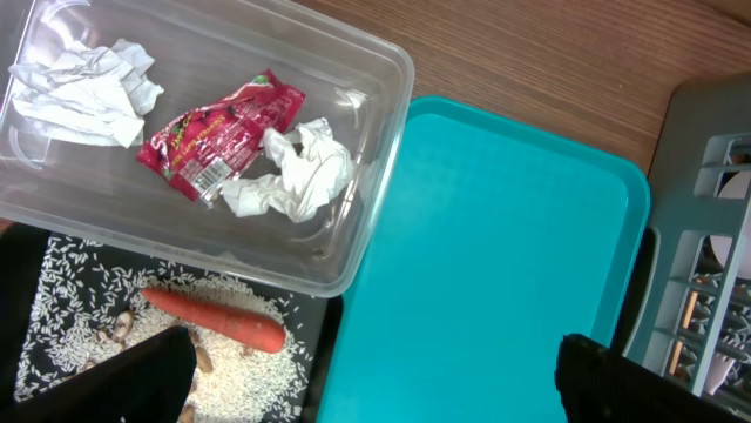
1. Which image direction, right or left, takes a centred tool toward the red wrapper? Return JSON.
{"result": "left"}
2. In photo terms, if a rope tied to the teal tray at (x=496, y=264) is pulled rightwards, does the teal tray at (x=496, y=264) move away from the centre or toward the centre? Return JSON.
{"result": "away from the centre"}
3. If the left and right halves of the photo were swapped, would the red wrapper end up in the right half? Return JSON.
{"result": "yes"}
